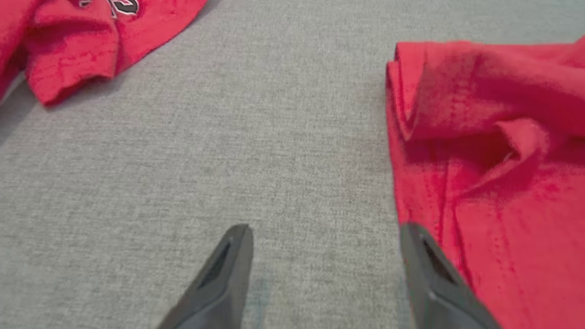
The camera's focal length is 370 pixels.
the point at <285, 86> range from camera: 18.5 cm.
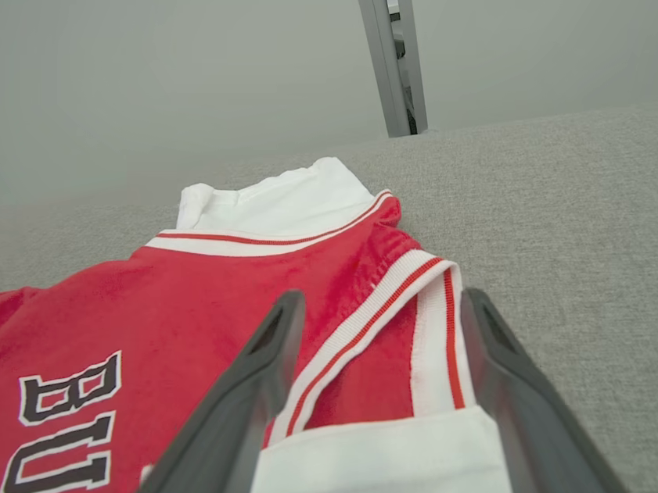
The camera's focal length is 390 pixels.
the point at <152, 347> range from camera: 18.0 cm.
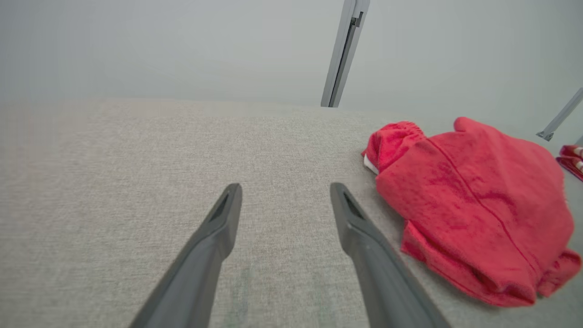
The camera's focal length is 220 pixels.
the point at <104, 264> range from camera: 13.7 cm.
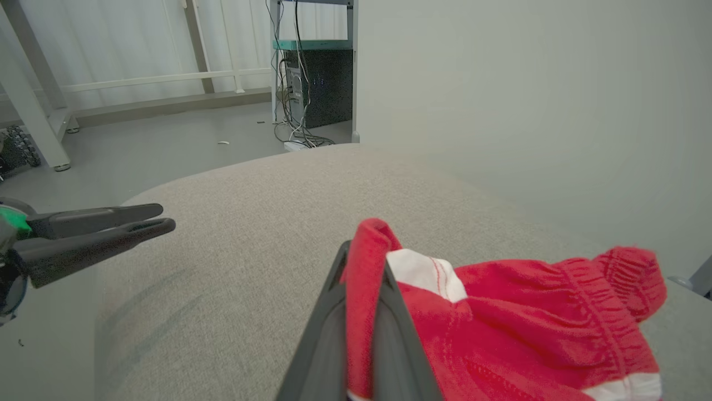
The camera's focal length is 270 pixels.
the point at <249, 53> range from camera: 225.0 cm.
